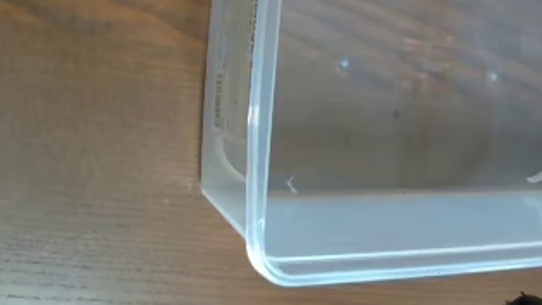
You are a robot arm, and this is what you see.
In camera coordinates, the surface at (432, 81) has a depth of 36.9 centimeters.
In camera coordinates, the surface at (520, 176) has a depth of 41.8 centimeters.
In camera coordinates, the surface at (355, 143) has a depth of 35.0 centimeters.
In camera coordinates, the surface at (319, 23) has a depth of 32.5 centimeters.
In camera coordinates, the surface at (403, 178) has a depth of 37.1 centimeters.
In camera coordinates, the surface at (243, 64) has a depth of 25.6 centimeters.
